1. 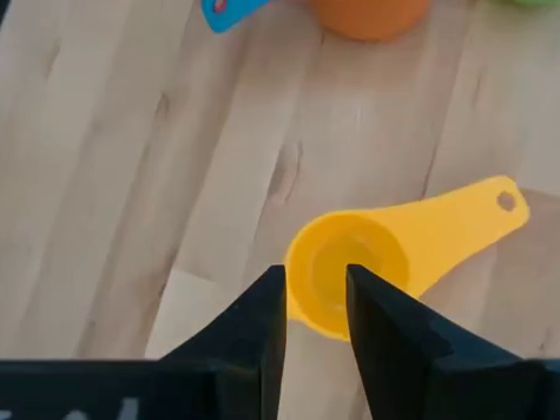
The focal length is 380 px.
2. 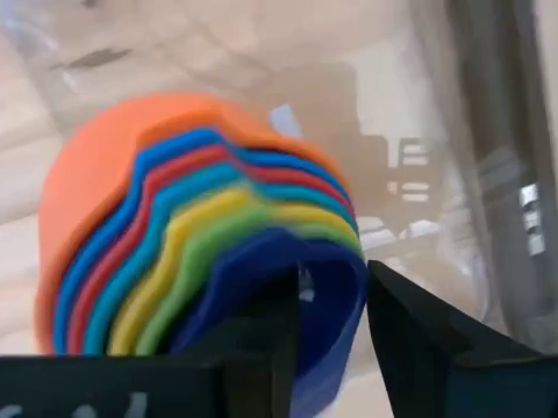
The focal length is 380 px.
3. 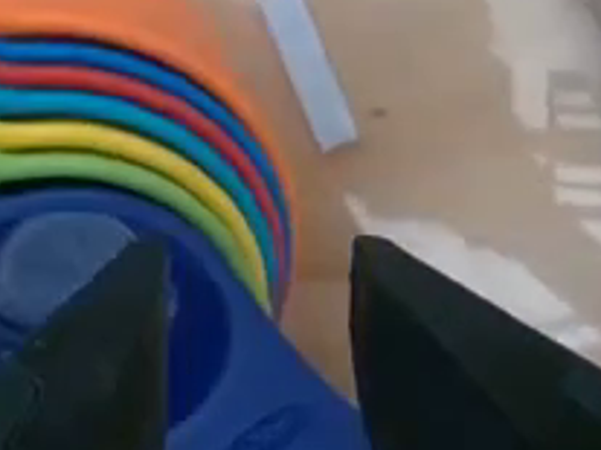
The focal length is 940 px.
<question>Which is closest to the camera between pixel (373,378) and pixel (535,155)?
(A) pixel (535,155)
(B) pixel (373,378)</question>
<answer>B</answer>
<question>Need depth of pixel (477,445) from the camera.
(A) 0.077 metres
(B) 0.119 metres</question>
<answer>A</answer>
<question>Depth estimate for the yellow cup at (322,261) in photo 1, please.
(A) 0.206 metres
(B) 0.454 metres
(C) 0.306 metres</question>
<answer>A</answer>
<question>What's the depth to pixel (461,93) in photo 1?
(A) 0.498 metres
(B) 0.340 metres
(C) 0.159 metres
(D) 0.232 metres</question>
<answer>D</answer>
